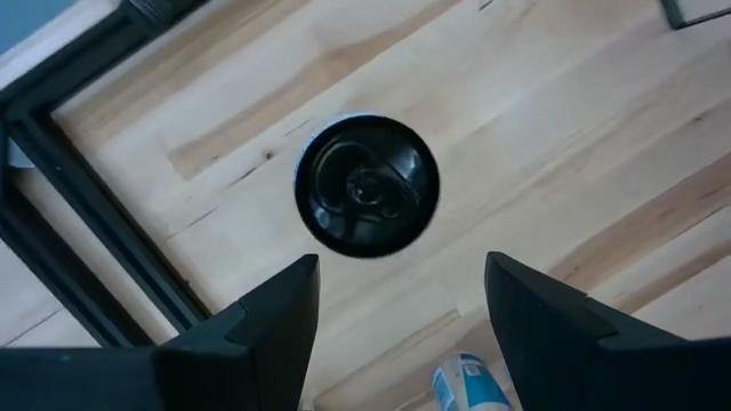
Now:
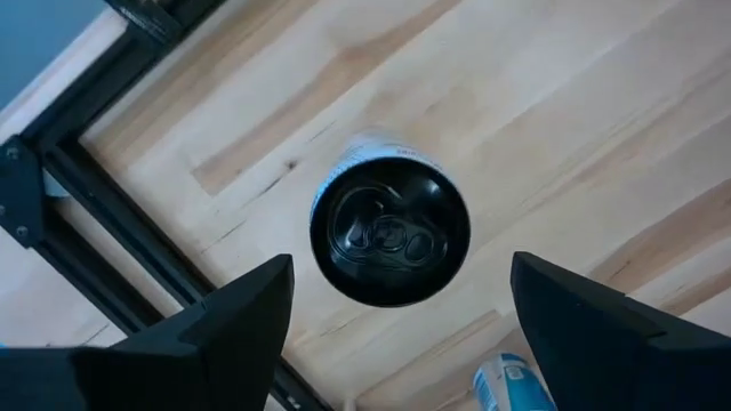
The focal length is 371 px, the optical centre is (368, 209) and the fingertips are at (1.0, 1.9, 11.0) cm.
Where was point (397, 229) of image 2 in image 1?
[374, 183]
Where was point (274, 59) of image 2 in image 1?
[261, 52]
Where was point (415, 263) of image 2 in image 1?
[389, 216]
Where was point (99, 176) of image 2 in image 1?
[70, 152]
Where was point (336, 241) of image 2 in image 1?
[318, 193]
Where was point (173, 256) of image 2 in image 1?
[140, 241]
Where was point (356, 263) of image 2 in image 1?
[338, 216]
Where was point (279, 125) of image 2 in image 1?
[260, 115]
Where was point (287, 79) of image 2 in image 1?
[271, 72]
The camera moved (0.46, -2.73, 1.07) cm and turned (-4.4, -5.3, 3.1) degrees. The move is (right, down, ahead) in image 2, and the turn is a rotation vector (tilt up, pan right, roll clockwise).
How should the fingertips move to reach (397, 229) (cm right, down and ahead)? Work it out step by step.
Match in image 1: (374, 183)
Lens distortion: small
Corrected for the turn = (374, 183) rotated by (4.4, 5.3, -3.1) degrees = (406, 153)
Parallax in y = 153 − 229 = -76 px
Pixels from centre = 153 − 209 = -56 px
Depth = (focal length × move down − pixels from centre × move ahead) / parallax = (371 × (-2.73) − (-56) × 1.07) / (-76) = (-1012.83 − (-59.92)) / (-76) = -952.91 / (-76) = 12.5 cm
Right of the camera = (x − centre x) × depth / focal length = (397 − 368) × 12.5 / 371 = 1.0 cm
Down from the camera = (y − centre y) × depth / focal length = (229 − 209) × 12.5 / 371 = 0.7 cm
Offset = (right, down, depth) − fingertips = (1.0, 0.7, 12.5) − (1.0, 1.9, 11.0) = (0.0, -1.2, 1.5) cm
Between the fingers? no
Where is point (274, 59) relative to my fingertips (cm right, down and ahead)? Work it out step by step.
Match in image 1: (261, 52)
Lens distortion: small
Corrected for the turn = (261, 52) rotated by (4.4, 5.3, -3.1) degrees = (285, 27)
Parallax in y = 27 − 59 = -32 px
Pixels from centre = 27 − 209 = -182 px
Depth = (focal length × move down − pixels from centre × move ahead) / parallax = (371 × (-2.73) − (-182) × 1.07) / (-32) = (-1012.83 − (-194.74)) / (-32) = -818.09 / (-32) = 25.6 cm
Right of the camera = (x − centre x) × depth / focal length = (274 − 368) × 25.6 / 371 = -6.5 cm
Down from the camera = (y − centre y) × depth / focal length = (59 − 209) × 25.6 / 371 = -10.4 cm
Offset = (right, down, depth) − fingertips = (-6.5, -10.4, 25.6) − (1.0, 1.9, 11.0) = (-7.5, -12.3, 14.6) cm
Between the fingers? no
